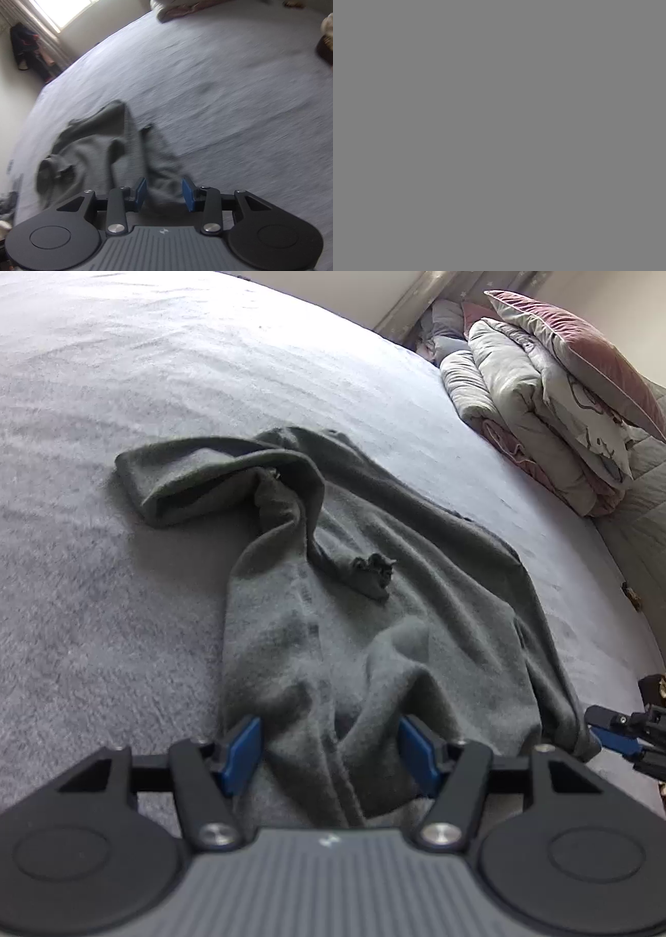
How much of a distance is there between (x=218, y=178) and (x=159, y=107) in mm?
166

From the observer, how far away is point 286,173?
13.3cm

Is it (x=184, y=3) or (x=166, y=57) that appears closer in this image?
(x=166, y=57)

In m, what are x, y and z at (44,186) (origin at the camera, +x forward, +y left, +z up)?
(0.316, 0.314, -0.126)

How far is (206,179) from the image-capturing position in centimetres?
17.6

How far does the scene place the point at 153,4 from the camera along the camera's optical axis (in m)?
0.76

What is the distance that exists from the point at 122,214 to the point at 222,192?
0.12 meters

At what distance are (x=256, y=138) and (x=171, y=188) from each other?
11.5 centimetres

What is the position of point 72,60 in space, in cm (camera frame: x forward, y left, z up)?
(205.6, 146.9, 119.1)

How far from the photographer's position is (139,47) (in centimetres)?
55.3

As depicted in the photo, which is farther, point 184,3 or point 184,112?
point 184,3

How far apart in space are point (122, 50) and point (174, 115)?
579 mm

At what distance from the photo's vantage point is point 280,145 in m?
0.15

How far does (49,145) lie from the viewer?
1.484ft

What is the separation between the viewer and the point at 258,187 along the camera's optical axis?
0.467 feet

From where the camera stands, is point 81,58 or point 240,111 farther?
point 81,58

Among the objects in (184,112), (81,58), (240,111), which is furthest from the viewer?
(81,58)

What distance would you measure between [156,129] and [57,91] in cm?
107.1

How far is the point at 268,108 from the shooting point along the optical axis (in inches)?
7.28

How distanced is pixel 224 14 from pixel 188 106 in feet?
1.50

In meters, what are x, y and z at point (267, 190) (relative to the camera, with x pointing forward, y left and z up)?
(0.136, -0.104, -0.055)

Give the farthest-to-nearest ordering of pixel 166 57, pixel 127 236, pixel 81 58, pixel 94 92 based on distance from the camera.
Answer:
pixel 81 58
pixel 94 92
pixel 166 57
pixel 127 236

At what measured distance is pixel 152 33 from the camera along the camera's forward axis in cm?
60.8
